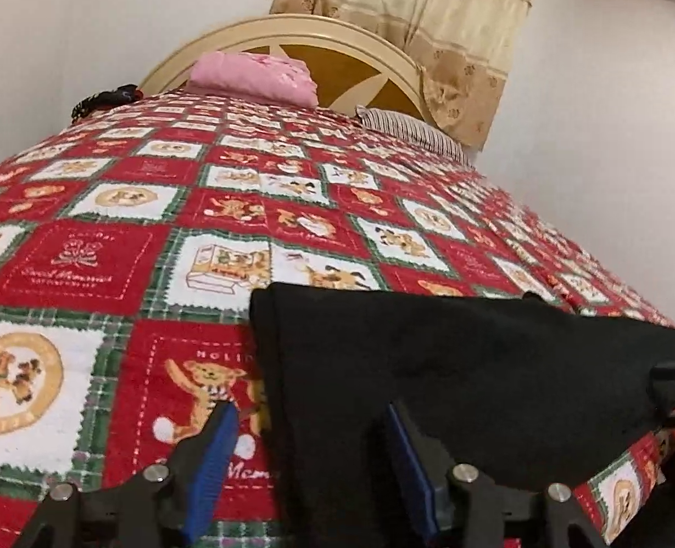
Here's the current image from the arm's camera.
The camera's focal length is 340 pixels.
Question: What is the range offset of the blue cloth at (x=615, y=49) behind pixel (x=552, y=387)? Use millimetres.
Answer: I can't answer that: there isn't a blue cloth in the photo.

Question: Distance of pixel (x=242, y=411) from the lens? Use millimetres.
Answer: 110 mm

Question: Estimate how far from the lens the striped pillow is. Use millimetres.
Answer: 1471 mm

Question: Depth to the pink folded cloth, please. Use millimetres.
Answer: 1144 mm

